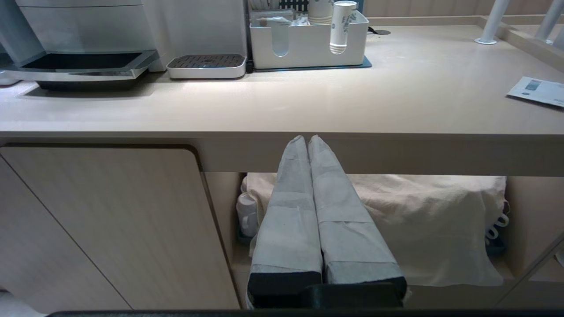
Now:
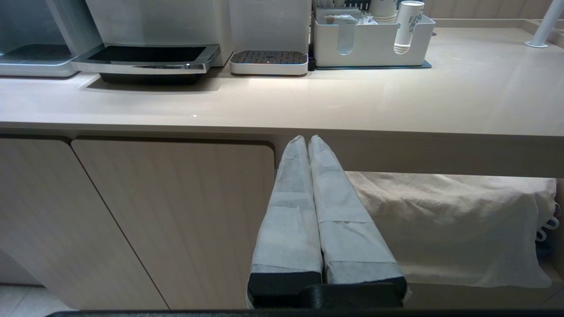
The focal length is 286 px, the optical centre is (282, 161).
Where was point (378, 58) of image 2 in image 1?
[316, 59]
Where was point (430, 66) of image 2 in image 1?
[370, 65]
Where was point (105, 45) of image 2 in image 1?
[47, 52]
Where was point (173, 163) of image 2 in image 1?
[102, 168]
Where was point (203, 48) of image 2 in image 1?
[139, 54]
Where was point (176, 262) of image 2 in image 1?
[130, 265]
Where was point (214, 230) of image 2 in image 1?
[158, 233]
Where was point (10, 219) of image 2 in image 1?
out of view
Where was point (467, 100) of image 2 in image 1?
[394, 98]
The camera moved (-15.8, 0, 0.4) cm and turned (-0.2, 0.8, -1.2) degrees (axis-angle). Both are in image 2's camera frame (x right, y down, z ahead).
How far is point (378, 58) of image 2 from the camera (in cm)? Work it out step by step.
Match in image 1: (316, 59)
Lens distortion: small
With the camera's turn undone = (316, 59) rotated by (0.2, -0.8, 1.2) degrees = (314, 59)
Disparity in x = 314 − 378 = -64 px
Pixels from centre = 314 − 282 = 32 px
Depth = (focal length × move right − pixels from centre × move ahead) / disparity = (286 × (-15.8) − 32 × 0.4) / (-64) = (-4518.8 − 12.8) / (-64) = -4531.6 / (-64) = 70.8 cm
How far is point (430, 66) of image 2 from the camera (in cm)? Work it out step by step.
Match in image 1: (370, 65)
Lens distortion: small
With the camera's turn undone = (370, 65) rotated by (0.2, -0.8, 1.2) degrees = (368, 66)
Disparity in x = 368 − 430 = -62 px
Pixels from centre = 368 − 282 = 86 px
Depth = (focal length × move right − pixels from centre × move ahead) / disparity = (286 × (-15.8) − 86 × 0.4) / (-62) = (-4518.8 − 34.4) / (-62) = -4553.2 / (-62) = 73.4 cm
